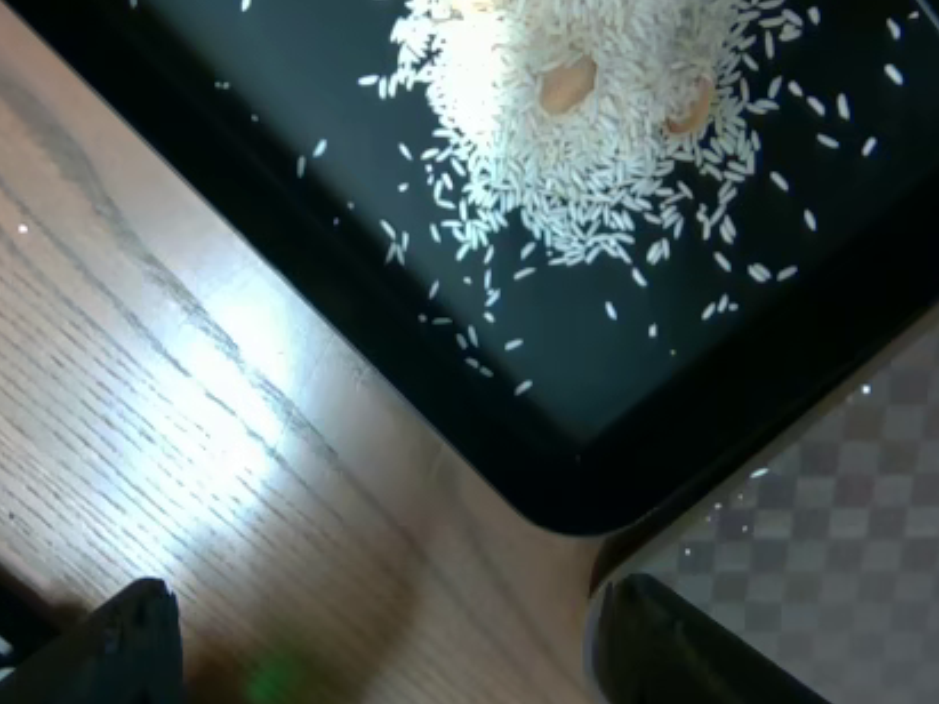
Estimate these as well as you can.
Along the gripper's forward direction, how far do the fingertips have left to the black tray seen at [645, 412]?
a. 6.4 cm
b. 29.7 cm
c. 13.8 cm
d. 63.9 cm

c

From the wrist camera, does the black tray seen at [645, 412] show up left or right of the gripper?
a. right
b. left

a

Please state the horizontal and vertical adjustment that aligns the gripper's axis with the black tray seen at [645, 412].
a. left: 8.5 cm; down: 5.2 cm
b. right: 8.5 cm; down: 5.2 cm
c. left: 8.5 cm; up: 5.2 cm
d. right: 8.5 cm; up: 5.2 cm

b

